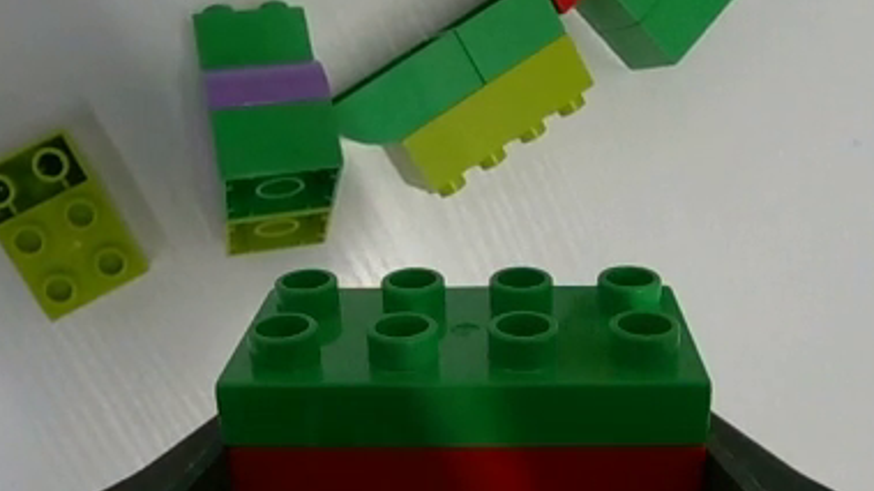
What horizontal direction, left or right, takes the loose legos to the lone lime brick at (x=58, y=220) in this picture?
left
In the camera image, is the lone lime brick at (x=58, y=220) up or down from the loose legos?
down
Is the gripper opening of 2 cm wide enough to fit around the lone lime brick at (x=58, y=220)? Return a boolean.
false
